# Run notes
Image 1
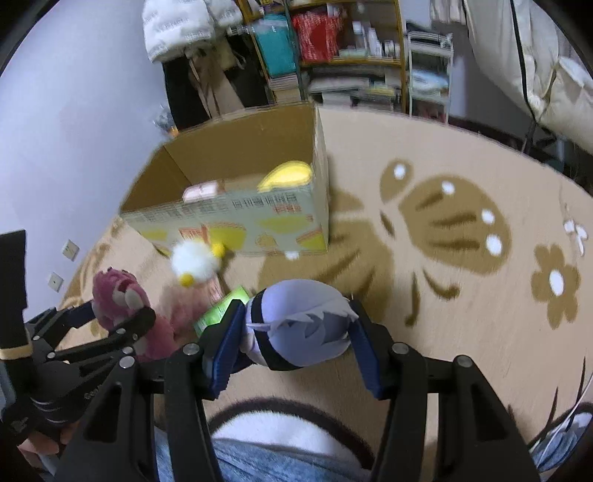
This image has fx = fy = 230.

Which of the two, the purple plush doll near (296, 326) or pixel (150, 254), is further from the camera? In this photo, of the purple plush doll near (296, 326) and pixel (150, 254), the more distant one is pixel (150, 254).
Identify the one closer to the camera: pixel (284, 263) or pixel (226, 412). When pixel (284, 263) and pixel (226, 412) are compared by distance to the camera, the closer is pixel (226, 412).
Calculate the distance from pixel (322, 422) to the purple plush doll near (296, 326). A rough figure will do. Pixel (322, 422) and the purple plush doll near (296, 326) are 152mm apart.
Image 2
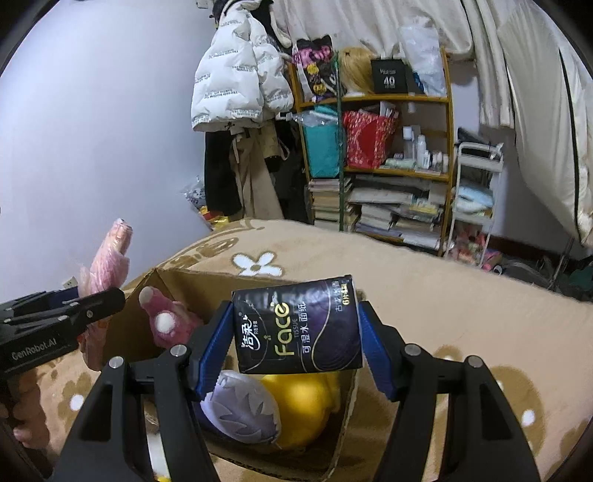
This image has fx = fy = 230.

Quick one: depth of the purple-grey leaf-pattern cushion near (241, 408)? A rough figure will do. Measured from the camera, the purple-grey leaf-pattern cushion near (241, 408) is 115mm away.
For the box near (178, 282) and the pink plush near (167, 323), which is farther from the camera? Between the box near (178, 282) and the pink plush near (167, 323), the object deeper in the scene is the box.
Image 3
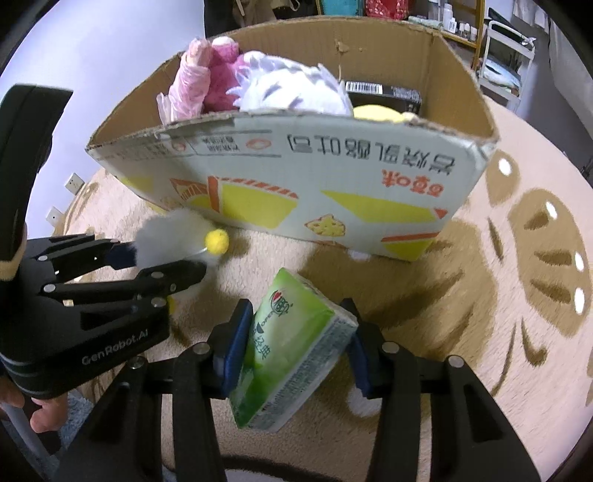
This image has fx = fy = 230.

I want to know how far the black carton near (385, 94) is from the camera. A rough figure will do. The camera sees the black carton near (385, 94) at a depth of 142mm.
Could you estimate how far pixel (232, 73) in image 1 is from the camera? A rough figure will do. The camera sees pixel (232, 73) in image 1 at a depth of 929mm.
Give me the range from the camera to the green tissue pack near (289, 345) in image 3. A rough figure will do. The camera sees the green tissue pack near (289, 345) in image 3 at a depth of 83mm.
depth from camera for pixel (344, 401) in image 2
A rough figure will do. The range from the camera to pixel (344, 401) in image 2 is 163mm.
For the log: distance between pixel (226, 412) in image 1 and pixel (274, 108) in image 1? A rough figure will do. The distance from pixel (226, 412) in image 1 to pixel (274, 108) in image 1 is 355mm.
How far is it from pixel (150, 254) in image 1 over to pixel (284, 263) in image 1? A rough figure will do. From pixel (150, 254) in image 1 to pixel (284, 263) in image 1 it is 235mm.
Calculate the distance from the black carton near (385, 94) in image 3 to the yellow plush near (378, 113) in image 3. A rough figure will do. Going straight from the black carton near (385, 94) in image 3 to the yellow plush near (378, 113) in image 3 covers 32mm.
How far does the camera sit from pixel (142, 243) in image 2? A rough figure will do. Measured from the camera, pixel (142, 243) in image 2 is 1060mm away.
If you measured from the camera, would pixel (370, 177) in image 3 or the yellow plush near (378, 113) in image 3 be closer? Measured from the camera, the closer of pixel (370, 177) in image 3 and the yellow plush near (378, 113) in image 3 is pixel (370, 177) in image 3.
